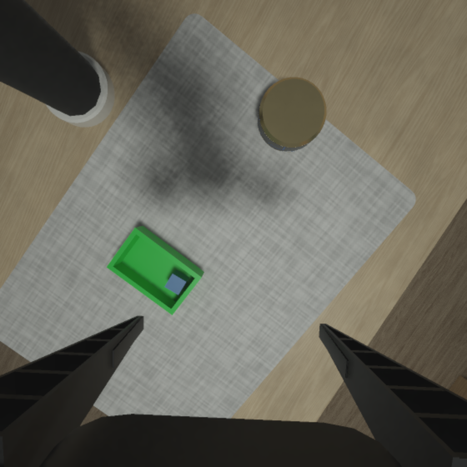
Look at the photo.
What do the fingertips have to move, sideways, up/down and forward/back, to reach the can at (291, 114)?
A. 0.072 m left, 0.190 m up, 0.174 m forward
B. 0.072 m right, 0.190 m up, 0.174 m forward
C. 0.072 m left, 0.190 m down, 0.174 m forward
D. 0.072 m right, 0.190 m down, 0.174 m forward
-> B. 0.072 m right, 0.190 m up, 0.174 m forward
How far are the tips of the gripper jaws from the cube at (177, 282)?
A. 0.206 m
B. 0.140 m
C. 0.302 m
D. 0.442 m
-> A. 0.206 m
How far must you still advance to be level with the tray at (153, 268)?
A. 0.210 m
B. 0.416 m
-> A. 0.210 m
